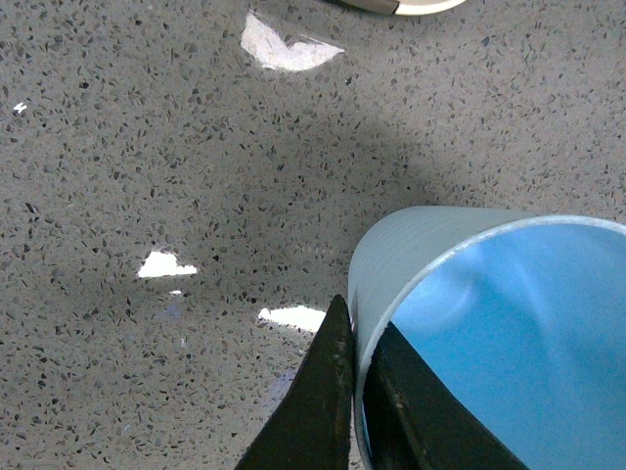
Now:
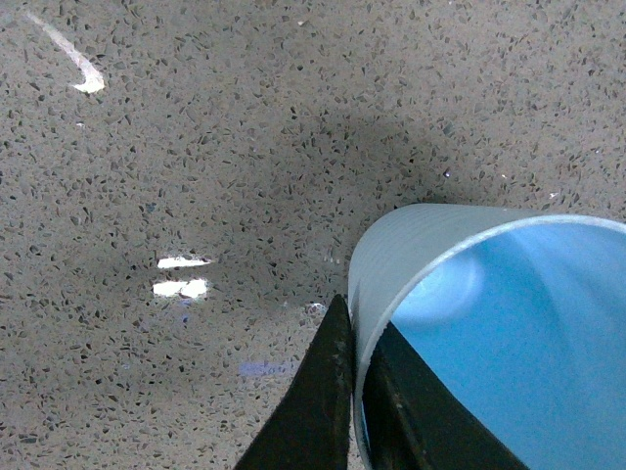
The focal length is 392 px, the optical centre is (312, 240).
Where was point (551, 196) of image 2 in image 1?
out of view
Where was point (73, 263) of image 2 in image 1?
hidden
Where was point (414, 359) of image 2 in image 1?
on the gripper
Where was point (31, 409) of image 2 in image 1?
hidden
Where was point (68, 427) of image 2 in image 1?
hidden
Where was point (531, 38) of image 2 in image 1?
out of view
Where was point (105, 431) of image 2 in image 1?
hidden
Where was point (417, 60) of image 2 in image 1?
out of view
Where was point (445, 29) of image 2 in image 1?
out of view
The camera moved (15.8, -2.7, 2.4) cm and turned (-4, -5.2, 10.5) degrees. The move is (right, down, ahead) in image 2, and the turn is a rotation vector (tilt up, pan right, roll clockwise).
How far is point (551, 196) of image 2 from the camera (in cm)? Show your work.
Same point in image 1: out of view, so can't triangulate
Depth ≈ 16.4 cm
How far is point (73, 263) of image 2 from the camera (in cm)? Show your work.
Same point in image 1: hidden, so can't triangulate
Depth ≈ 14.0 cm
